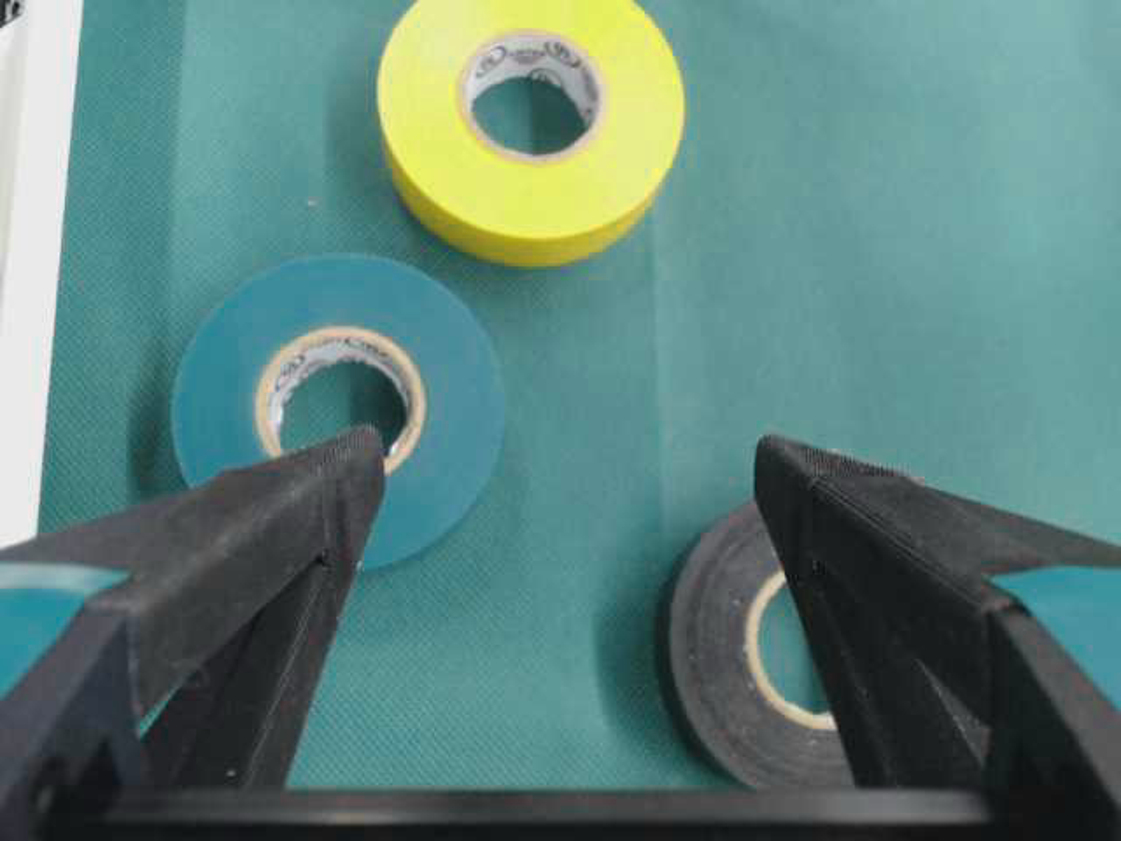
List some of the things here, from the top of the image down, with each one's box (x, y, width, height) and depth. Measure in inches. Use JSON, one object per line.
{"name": "yellow tape roll", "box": [378, 0, 307, 266], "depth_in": 10.3}
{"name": "blue tape roll", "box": [172, 256, 332, 313], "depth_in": 9.7}
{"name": "black tape roll", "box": [664, 503, 189, 285], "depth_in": 9.4}

